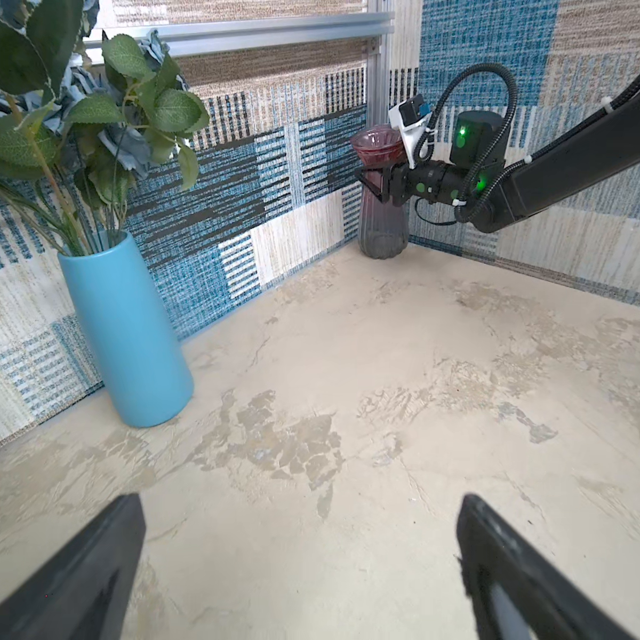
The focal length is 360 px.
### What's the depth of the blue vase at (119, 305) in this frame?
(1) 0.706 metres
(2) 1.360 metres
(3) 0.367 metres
3

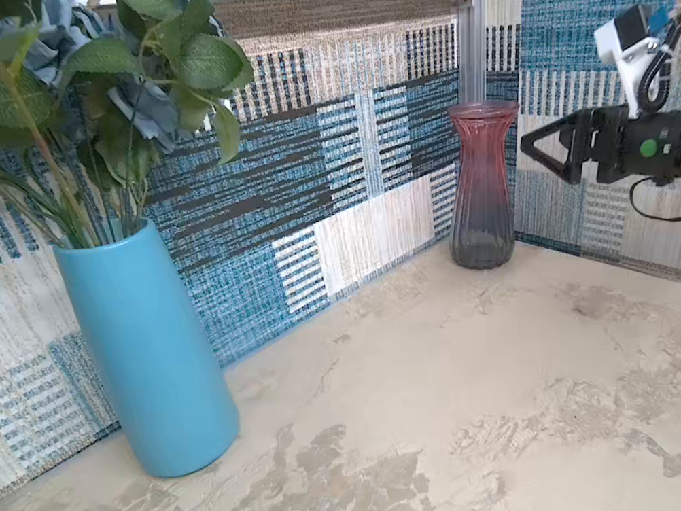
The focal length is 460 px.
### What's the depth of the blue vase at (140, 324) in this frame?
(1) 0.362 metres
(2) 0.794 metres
1

